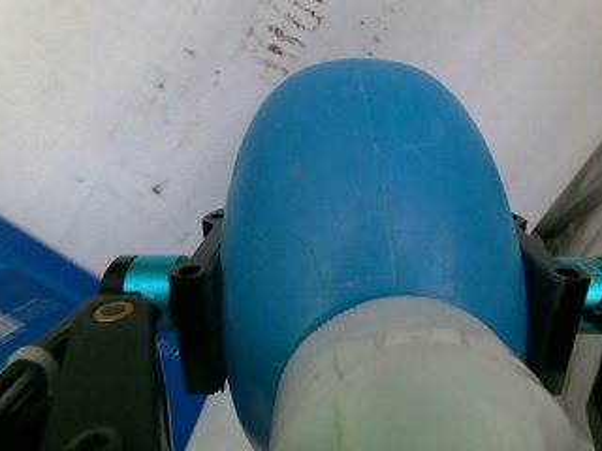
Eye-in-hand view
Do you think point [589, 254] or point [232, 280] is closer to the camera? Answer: point [232, 280]
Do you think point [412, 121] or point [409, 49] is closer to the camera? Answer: point [412, 121]
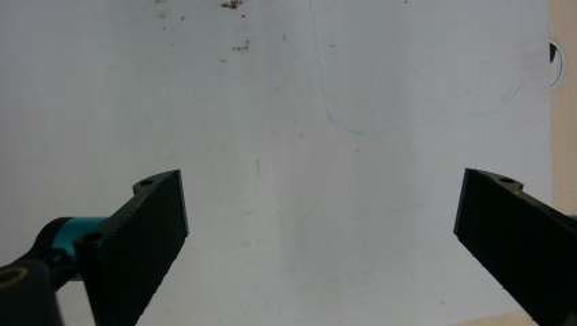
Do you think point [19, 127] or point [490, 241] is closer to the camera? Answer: point [490, 241]
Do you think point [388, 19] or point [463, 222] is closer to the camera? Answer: point [463, 222]
